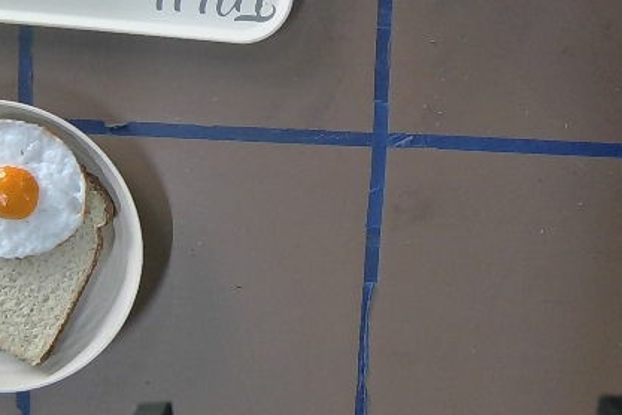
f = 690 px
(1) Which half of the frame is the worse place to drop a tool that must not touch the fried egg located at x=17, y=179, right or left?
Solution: left
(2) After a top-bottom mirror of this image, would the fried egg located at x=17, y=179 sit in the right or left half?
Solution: left
